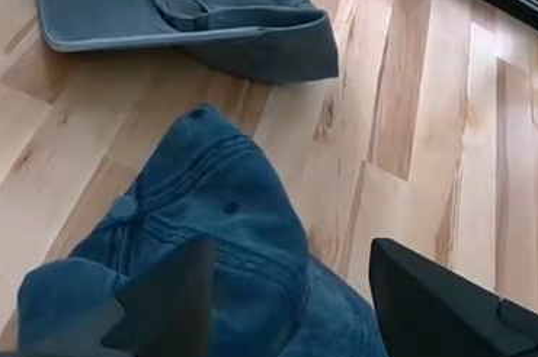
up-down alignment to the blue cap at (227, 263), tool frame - 62 millimetres down
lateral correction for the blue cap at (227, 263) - 25 millimetres to the left
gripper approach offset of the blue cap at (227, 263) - 107 millimetres
